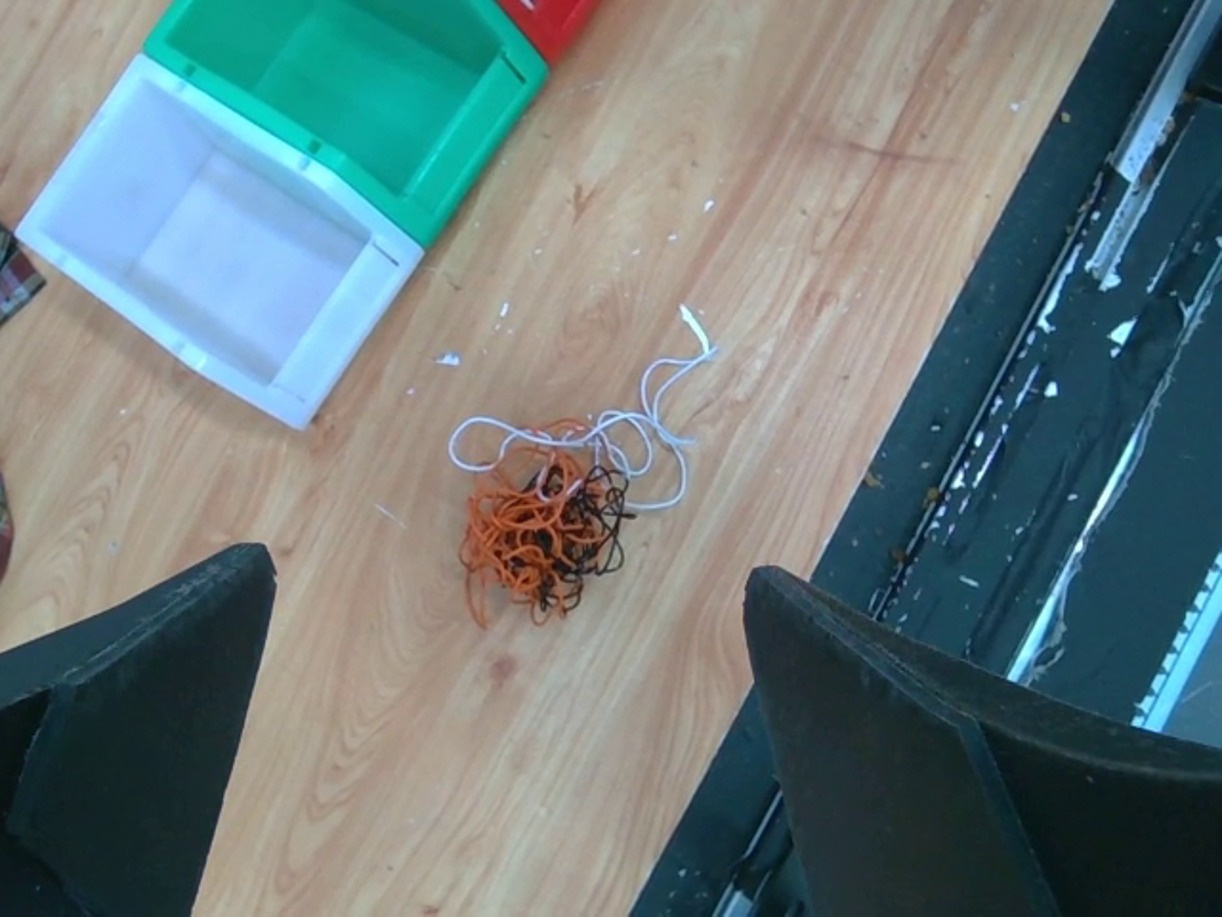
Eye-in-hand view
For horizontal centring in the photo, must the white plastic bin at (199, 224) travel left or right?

right

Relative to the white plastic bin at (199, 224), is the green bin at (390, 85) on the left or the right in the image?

right

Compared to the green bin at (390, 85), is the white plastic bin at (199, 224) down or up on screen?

down

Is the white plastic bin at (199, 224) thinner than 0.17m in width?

yes

